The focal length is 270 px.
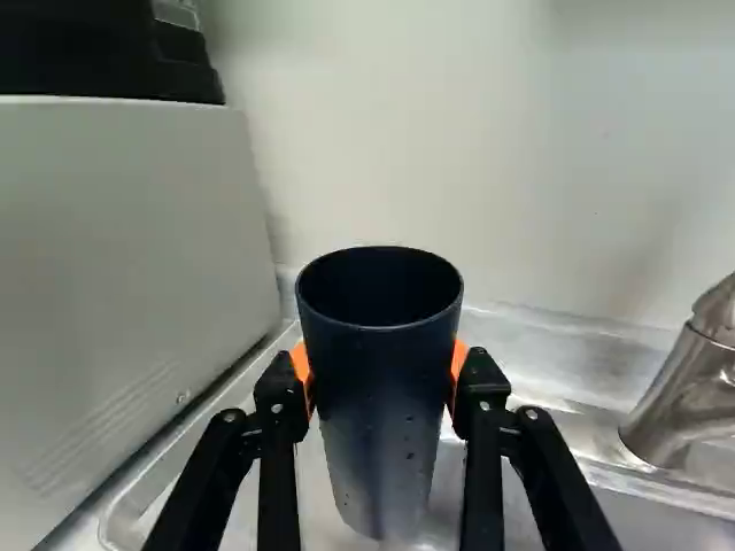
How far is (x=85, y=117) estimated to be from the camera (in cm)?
18.3

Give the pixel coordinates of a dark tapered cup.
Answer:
(371,458)

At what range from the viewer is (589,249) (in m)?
0.314

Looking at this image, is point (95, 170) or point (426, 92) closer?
point (95, 170)

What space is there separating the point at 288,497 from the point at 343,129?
371 mm

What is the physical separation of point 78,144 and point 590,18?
0.424 meters

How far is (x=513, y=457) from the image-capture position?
0.374 ft

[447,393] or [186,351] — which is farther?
[186,351]

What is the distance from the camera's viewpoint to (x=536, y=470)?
105mm

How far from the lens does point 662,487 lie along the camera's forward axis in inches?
9.91

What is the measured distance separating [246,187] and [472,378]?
32.8 cm

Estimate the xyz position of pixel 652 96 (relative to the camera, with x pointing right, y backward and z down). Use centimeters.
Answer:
(25.2, -24.2, -17.5)

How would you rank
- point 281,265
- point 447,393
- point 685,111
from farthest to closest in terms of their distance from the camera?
point 281,265 → point 685,111 → point 447,393

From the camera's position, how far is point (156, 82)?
23.0 cm

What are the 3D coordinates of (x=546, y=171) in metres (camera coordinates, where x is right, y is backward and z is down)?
(0.181, -0.295, -0.125)

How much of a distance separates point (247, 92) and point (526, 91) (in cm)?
34.2

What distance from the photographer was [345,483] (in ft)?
0.453

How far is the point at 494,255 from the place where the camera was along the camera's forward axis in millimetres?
353
